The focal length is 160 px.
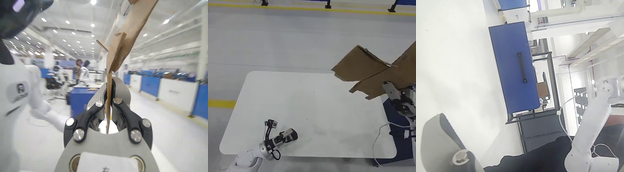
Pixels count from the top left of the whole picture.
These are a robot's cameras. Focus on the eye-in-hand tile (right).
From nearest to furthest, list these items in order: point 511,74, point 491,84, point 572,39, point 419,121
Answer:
1. point 419,121
2. point 491,84
3. point 511,74
4. point 572,39

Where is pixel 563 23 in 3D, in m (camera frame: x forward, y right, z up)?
(5.964, 1.602, 2.307)

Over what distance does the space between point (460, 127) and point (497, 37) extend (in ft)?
1.804

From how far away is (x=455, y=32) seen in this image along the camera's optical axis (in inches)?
14.03

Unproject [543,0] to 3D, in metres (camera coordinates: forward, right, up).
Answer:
(6.456, 0.926, 3.259)

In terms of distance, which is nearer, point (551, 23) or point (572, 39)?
point (551, 23)

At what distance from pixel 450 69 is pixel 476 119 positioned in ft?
0.365

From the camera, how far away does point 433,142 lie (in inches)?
3.39

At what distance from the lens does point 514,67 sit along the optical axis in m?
0.736

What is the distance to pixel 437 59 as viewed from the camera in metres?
0.259

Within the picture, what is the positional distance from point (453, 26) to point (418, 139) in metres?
0.246

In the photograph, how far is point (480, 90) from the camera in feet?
1.353

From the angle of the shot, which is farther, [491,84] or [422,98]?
[491,84]

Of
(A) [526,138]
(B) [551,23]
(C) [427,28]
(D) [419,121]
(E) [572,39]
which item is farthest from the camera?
(E) [572,39]

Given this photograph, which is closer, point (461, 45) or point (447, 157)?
point (447, 157)

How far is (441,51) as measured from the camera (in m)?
0.276

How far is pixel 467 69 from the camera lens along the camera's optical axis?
1.211ft

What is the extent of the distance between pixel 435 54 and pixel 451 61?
1.75 inches

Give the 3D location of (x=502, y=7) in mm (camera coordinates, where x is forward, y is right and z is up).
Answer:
(5278, -499, 2348)

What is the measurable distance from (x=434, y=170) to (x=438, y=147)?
0.037 ft

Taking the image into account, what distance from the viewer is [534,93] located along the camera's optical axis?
0.756 meters

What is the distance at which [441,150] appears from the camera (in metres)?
0.084

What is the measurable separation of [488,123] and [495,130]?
2.23 inches
